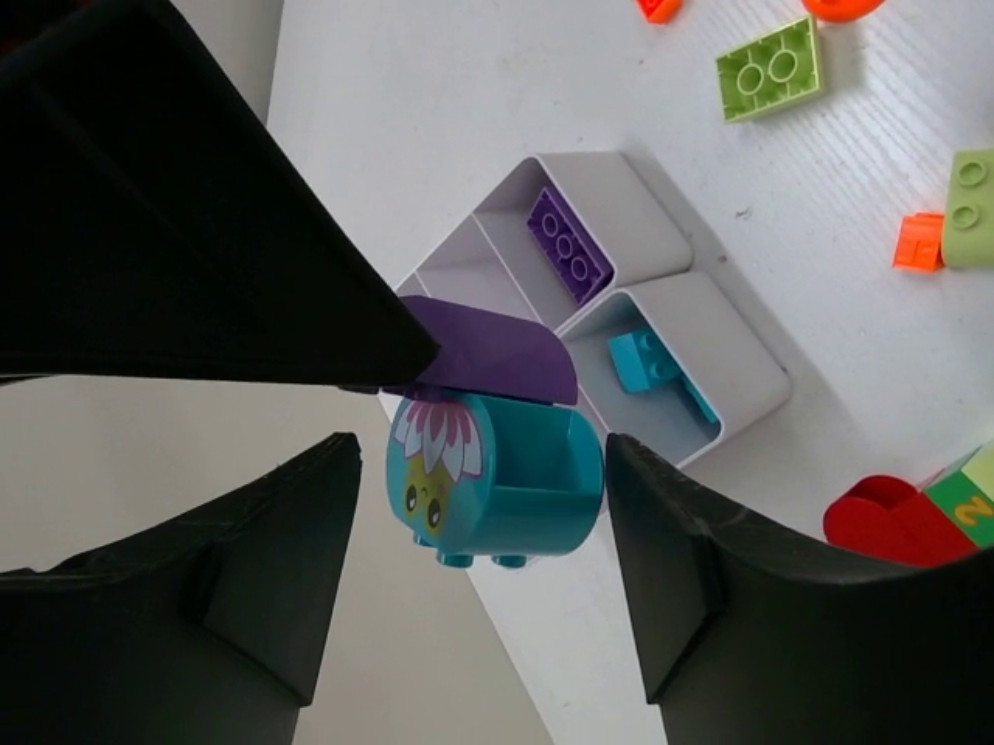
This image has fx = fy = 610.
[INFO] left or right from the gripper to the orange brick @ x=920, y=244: right
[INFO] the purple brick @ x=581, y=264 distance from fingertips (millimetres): 220
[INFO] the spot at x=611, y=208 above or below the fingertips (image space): above
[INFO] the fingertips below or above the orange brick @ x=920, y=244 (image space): below
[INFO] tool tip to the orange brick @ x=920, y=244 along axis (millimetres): 123
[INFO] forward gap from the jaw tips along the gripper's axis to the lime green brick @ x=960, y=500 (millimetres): 38
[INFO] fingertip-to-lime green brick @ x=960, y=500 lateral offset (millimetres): right: 199
